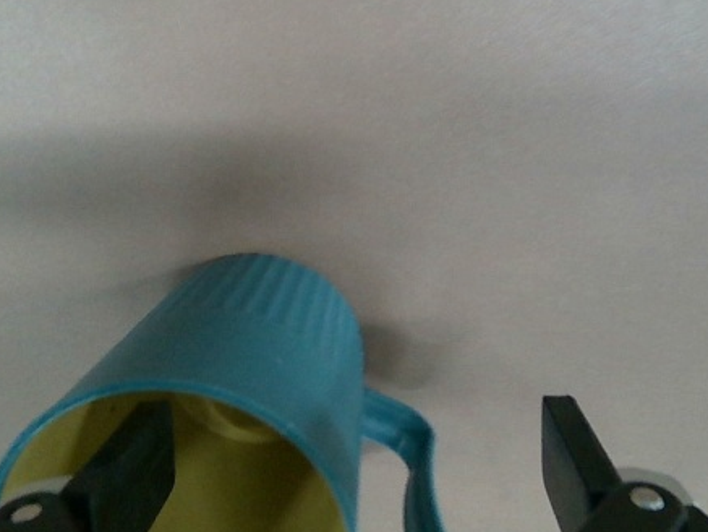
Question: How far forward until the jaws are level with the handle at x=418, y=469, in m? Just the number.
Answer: 0.037

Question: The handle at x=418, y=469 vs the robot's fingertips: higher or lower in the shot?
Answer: lower

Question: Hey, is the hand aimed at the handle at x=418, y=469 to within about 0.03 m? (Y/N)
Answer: N

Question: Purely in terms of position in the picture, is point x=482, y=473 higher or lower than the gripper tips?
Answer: lower

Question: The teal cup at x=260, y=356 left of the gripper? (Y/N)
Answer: Y

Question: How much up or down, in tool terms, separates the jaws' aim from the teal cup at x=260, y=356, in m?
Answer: up: 0.016

